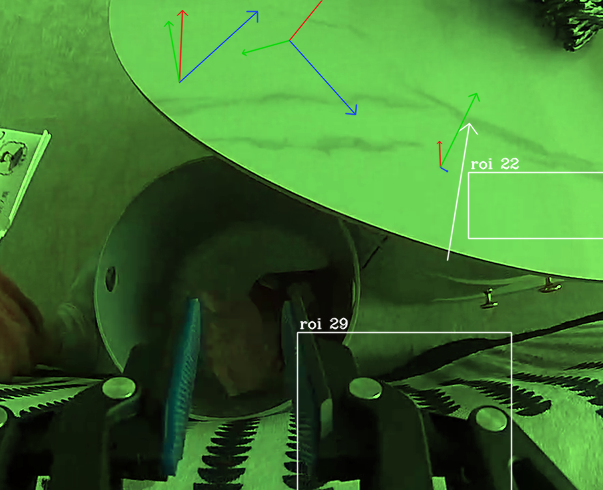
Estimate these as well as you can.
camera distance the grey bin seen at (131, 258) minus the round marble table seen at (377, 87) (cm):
16.1
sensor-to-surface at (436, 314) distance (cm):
58.0
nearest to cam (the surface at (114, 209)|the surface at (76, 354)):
surface at (76, 354)
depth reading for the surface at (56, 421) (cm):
6.5
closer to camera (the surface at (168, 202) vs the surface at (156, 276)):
surface at (168, 202)
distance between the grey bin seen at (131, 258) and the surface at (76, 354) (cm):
24.2
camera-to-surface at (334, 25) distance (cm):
24.5
